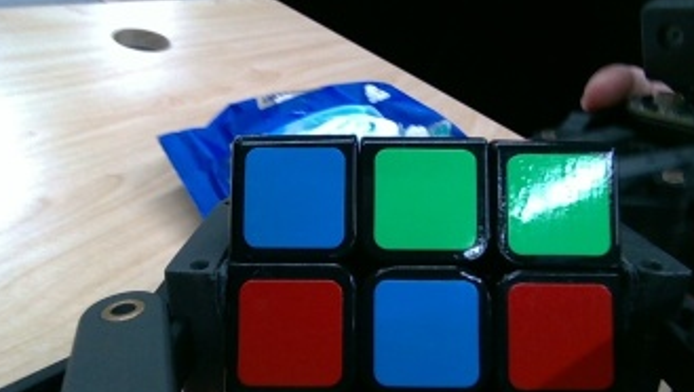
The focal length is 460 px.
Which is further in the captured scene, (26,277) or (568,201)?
(26,277)

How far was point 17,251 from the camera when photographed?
0.727 ft

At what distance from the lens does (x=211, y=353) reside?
7.6 cm

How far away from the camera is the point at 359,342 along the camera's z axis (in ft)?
0.24

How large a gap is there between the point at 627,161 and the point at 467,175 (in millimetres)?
95

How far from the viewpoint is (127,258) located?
0.24 meters

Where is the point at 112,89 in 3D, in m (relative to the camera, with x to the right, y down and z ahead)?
(-0.179, -0.081, 0.355)

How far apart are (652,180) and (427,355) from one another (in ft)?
0.35

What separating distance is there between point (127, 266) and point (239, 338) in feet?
0.61

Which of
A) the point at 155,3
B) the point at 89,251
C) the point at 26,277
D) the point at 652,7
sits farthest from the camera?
the point at 155,3

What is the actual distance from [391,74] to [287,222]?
0.49 m

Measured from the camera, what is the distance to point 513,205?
73mm

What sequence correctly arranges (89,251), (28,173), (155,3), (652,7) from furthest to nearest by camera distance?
(155,3)
(28,173)
(89,251)
(652,7)

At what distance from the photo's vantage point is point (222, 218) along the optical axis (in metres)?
0.09

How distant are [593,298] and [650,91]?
13.8 centimetres

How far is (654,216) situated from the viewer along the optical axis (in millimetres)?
137

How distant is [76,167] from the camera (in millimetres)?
278

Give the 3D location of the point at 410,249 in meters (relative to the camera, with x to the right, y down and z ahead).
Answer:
(0.010, 0.009, 0.073)

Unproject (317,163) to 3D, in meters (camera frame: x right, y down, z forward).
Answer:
(-0.005, -0.005, 0.076)

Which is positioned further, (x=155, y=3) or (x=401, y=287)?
(x=155, y=3)

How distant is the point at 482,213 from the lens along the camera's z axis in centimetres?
7.3

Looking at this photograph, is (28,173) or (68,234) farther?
(28,173)

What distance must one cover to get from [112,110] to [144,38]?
0.14 metres
